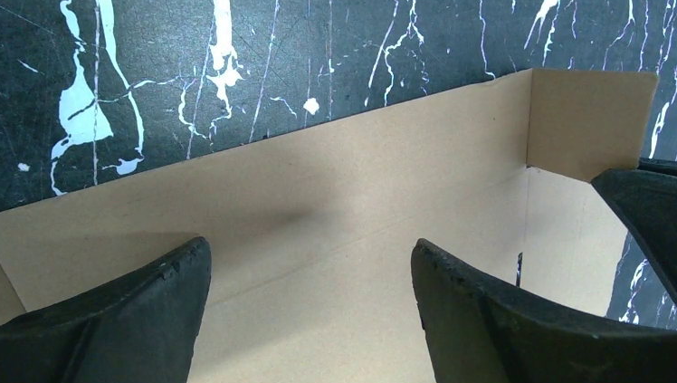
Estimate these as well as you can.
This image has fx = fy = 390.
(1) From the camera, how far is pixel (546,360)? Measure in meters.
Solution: I'd estimate 0.064 meters.
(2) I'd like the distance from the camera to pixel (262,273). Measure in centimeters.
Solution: Approximately 16.5 centimeters.
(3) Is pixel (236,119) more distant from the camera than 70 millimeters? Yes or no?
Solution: Yes
